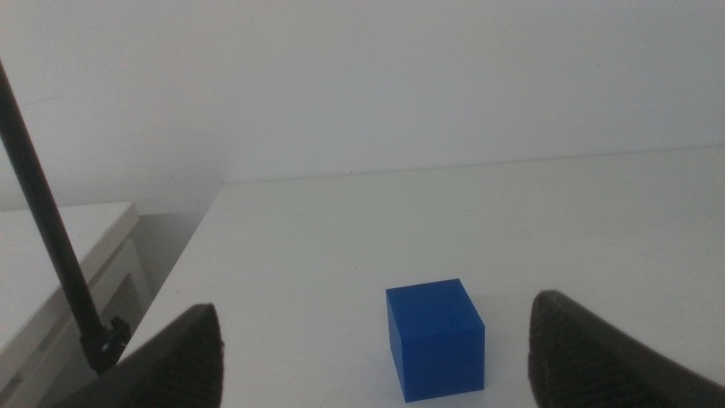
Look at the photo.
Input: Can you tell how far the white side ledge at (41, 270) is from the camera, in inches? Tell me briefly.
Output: In this image, the depth of the white side ledge at (41, 270) is roughly 20.2 inches.
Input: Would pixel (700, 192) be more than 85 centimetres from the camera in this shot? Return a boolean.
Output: false
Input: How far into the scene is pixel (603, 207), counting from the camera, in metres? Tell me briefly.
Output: Seen from the camera, pixel (603, 207) lies at a depth of 0.514 metres.
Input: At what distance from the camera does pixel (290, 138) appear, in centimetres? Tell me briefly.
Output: Along the camera's viewing axis, pixel (290, 138) is 63.7 centimetres out.
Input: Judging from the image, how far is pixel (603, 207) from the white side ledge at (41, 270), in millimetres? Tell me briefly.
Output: The straight-line distance between pixel (603, 207) and the white side ledge at (41, 270) is 564 millimetres.
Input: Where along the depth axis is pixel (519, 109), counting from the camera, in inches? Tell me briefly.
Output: Pixel (519, 109) has a depth from the camera of 24.1 inches.
